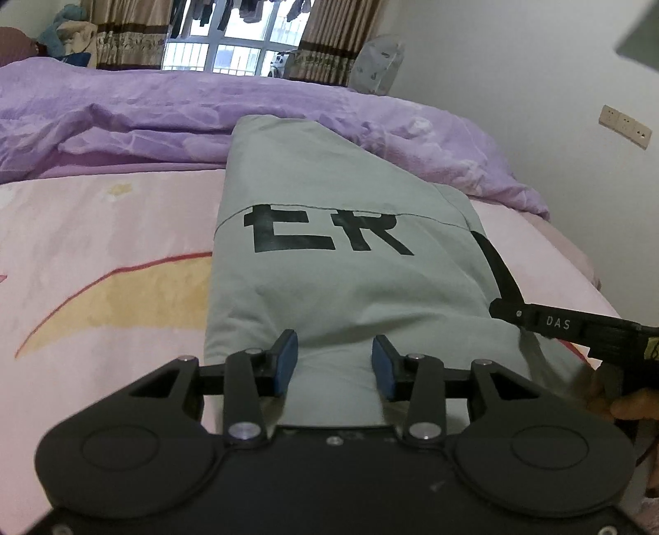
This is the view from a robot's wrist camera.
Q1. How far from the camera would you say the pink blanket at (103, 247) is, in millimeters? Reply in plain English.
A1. The image puts the pink blanket at (103, 247) at a depth of 185 millimeters.

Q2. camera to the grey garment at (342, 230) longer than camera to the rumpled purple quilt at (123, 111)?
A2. no

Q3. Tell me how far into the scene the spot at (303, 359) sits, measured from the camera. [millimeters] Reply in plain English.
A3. The camera depth at the spot at (303, 359) is 142 millimeters.

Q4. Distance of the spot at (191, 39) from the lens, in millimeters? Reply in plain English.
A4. Relative to the camera, the spot at (191, 39) sits at a depth of 2438 millimeters.

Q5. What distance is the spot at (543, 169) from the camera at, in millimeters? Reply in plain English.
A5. Seen from the camera, the spot at (543, 169) lies at a depth of 1102 millimeters.

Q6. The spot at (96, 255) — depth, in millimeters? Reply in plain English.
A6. Relative to the camera, the spot at (96, 255) sits at a depth of 176 millimeters.

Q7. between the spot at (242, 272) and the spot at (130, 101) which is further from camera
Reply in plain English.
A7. In terms of distance to the camera, between the spot at (242, 272) and the spot at (130, 101) the larger belongs to the spot at (130, 101).

